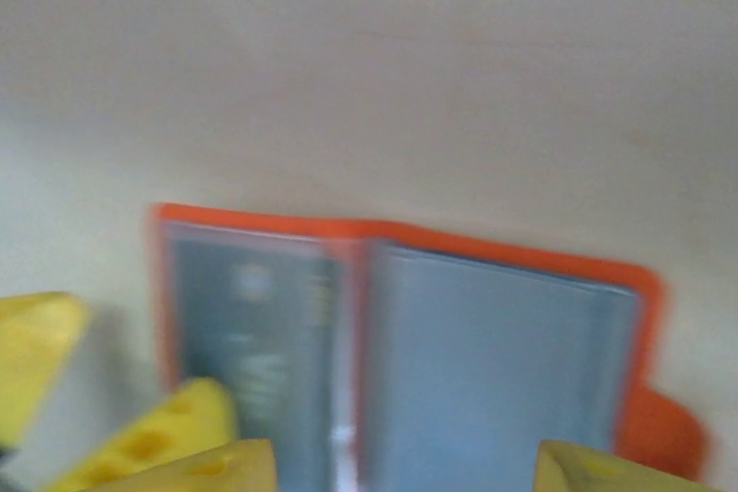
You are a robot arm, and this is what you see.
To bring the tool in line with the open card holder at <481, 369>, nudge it right.
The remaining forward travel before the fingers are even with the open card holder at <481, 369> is 4.3cm.
